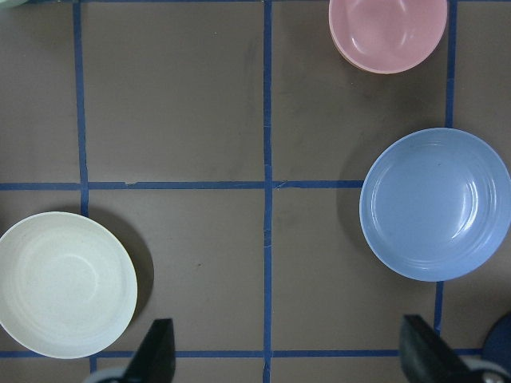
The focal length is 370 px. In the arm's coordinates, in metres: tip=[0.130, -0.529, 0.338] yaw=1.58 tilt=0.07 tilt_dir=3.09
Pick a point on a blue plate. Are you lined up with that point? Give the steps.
Blue plate: at (435, 204)
Going straight down, the gripper lands at: (266, 222)
Offset right in the image ≈ 0.227 m
Offset up in the image ≈ 0.021 m
Image right, in the arm's axes = (cos(yaw), sin(yaw)) = (cos(1.58), sin(1.58)) = (-0.009, 1.000)
Image up, in the arm's axes = (-sin(yaw), cos(yaw)) = (-1.000, -0.009)
Move = offset right × image right + offset up × image up = 0.227 × (-0.009, 1.000) + 0.021 × (-1.000, -0.009) = (-0.023, 0.227) m
Goal = tip + move = (0.130, -0.529) + (-0.023, 0.227) = (0.107, -0.302) m
Length of the move = √((-0.023)² + 0.227²) = 0.228 m
Lined up (within 0.02 m)? 0.228 ≥ 0.02, so no
